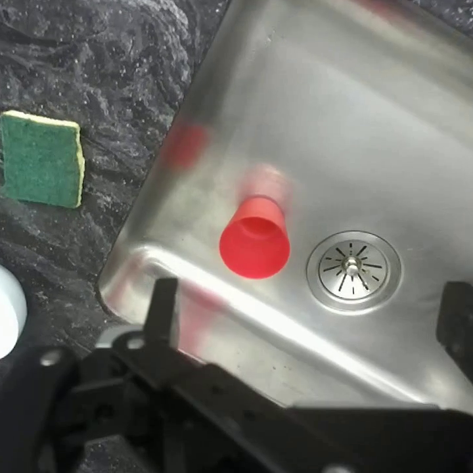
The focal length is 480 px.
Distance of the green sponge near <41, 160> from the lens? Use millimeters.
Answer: Looks like 434 millimeters.
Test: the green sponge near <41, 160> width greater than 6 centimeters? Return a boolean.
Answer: true
